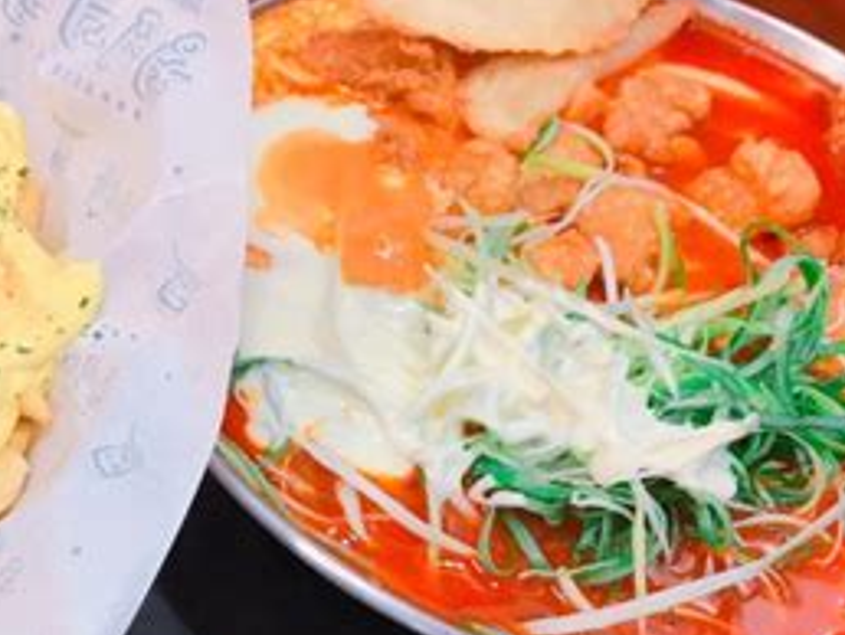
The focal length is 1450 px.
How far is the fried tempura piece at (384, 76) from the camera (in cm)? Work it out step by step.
Edge pixels: (300, 52), (461, 116)
True size ≈ 5.7 cm
Size in pixels = √((461 - 300)² + (116 - 52)²) = 173 px
Distance = focal length × true size / size in pixels = 1450 × 5.7 / 173 = 47.8 cm
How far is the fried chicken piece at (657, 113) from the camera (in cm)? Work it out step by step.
Edge pixels: (690, 70), (620, 152)
True size ≈ 3.6 cm
Size in pixels = √((690 - 620)² + (152 - 70)²) = 108 px
Distance = focal length × true size / size in pixels = 1450 × 3.6 / 108 = 48.3 cm
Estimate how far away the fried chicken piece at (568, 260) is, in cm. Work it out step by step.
Edge pixels: (537, 242), (595, 282)
True size ≈ 2.1 cm
Size in pixels = √((595 - 537)² + (282 - 242)²) = 70 px
Distance = focal length × true size / size in pixels = 1450 × 2.1 / 70 = 43.5 cm
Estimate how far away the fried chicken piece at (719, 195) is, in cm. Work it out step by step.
Edge pixels: (697, 175), (761, 220)
True size ≈ 2.5 cm
Size in pixels = √((761 - 697)² + (220 - 175)²) = 78 px
Distance = focal length × true size / size in pixels = 1450 × 2.5 / 78 = 46.5 cm
